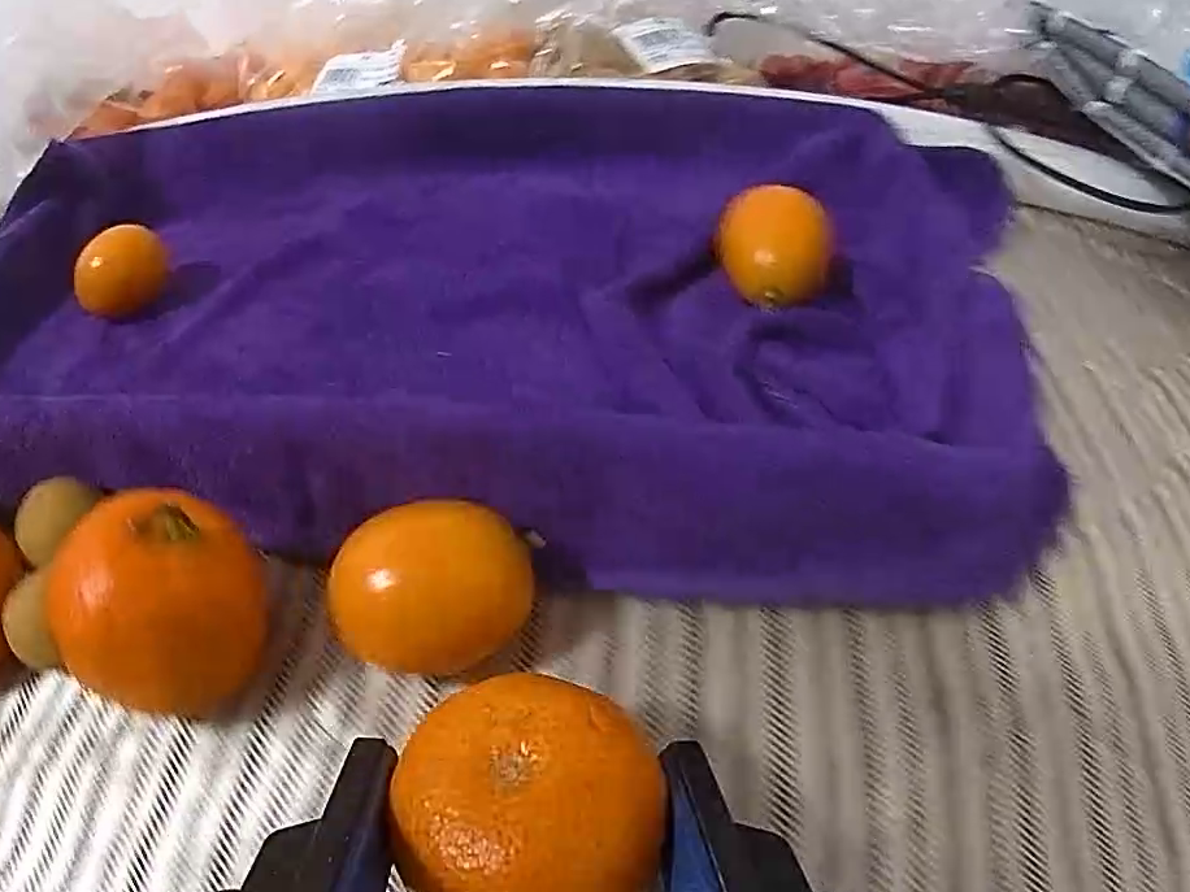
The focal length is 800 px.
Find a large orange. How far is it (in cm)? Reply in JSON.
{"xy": [528, 809], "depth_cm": 9.7}
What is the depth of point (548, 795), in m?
0.10
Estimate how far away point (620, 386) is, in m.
0.19
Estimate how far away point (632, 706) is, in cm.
14.2
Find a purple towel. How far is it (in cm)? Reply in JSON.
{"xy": [420, 294], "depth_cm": 23.2}
